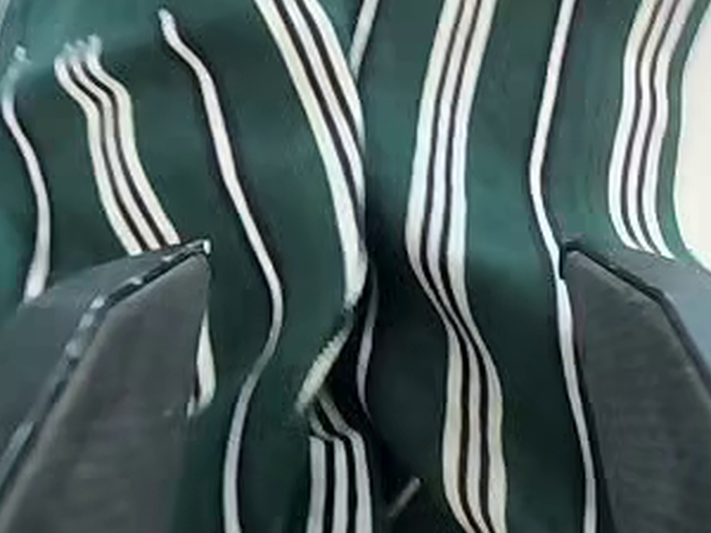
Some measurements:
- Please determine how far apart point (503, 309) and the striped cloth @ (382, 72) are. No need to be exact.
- Point (503, 309) and the striped cloth @ (382, 72) sit about 0.06 meters from each other.
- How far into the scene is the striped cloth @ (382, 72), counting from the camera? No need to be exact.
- From the look of it, the striped cloth @ (382, 72) is 0.15 meters from the camera.
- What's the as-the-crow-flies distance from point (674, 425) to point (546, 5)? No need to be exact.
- The vector from point (674, 425) to point (546, 5) has a length of 0.12 meters.
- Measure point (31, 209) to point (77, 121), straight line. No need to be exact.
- Measured point to point, point (31, 209) and point (77, 121) are 0.02 meters apart.
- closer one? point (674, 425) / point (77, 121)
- Between point (674, 425) and point (77, 121), the one that comes first in depth is point (674, 425).
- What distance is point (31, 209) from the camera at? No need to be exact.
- Point (31, 209) appears at a camera distance of 0.15 meters.
